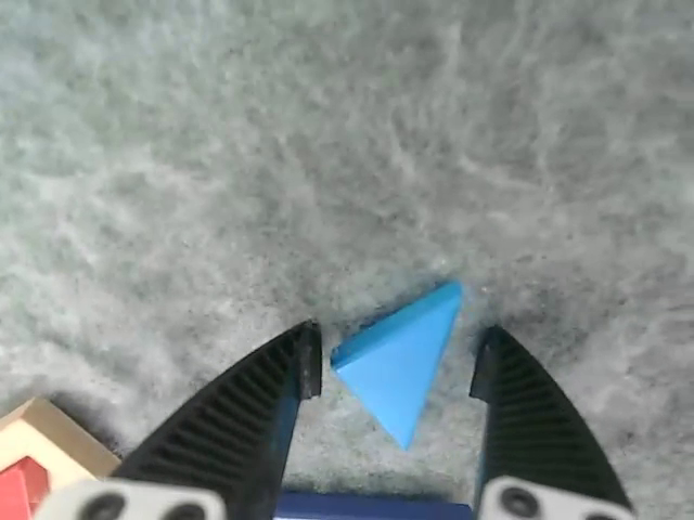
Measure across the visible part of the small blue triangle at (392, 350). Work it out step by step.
Actual size ~ 2.1 cm
Edge pixels: (352, 335), (437, 368)
Apparent size = sqrt((437 - 352)**2 + (368 - 335)**2) = 91 px
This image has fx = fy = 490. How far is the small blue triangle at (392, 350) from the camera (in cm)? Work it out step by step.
Depth = focal length * actual size / apparent size = 490 * 2.1 / 91 = 11.3 cm
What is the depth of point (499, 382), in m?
0.101
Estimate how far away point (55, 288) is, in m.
0.118
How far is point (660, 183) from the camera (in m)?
0.099
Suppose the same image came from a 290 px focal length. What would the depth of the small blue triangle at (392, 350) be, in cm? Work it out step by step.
Depth = focal length * actual size / apparent size = 290 * 2.1 / 91 = 6.7 cm
